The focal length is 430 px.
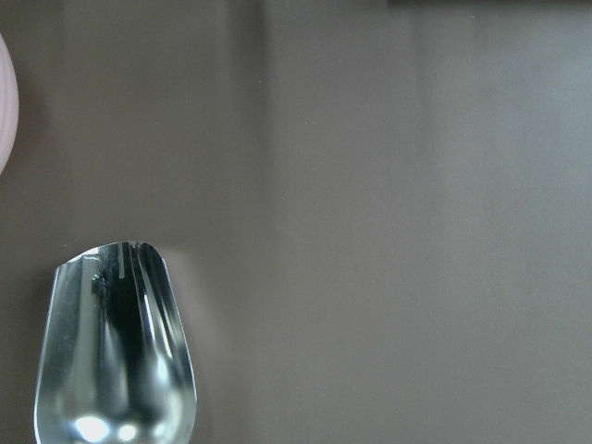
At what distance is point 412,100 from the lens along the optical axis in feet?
0.941

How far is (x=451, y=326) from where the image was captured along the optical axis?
0.949 feet

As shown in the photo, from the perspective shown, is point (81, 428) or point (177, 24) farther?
point (177, 24)

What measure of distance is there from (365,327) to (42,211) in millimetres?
232

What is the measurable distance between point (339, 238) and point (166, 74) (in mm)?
160

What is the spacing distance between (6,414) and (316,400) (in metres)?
0.209

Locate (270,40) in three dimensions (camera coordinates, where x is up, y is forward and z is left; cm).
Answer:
(12.1, 28.7, 1.8)

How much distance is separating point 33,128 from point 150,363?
17.5 centimetres

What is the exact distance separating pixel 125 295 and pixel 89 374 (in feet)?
0.166

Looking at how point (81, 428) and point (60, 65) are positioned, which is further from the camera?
point (60, 65)

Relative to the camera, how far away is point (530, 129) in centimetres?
28.7

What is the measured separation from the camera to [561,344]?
289 millimetres

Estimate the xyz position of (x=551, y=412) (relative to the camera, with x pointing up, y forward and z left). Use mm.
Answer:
(-130, 290, -173)

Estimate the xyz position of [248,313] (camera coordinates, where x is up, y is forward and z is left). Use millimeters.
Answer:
(-62, 289, 33)

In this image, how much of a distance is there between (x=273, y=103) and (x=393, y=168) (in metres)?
0.092

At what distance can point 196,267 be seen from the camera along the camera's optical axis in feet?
0.948

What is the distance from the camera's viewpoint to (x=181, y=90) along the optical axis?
0.287 metres

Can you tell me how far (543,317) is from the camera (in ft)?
0.948

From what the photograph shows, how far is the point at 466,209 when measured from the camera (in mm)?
288

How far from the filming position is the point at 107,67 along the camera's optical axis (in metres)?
0.287
